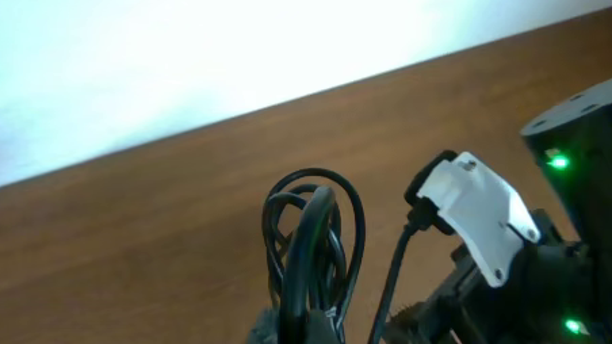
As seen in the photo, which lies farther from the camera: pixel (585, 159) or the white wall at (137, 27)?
the white wall at (137, 27)

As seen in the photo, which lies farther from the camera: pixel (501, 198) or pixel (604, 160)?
pixel (501, 198)

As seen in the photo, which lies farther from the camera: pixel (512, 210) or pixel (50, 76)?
pixel (50, 76)

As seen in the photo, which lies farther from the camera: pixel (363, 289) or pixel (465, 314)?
pixel (363, 289)

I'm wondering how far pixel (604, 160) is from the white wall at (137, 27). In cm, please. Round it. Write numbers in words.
forty-five centimetres

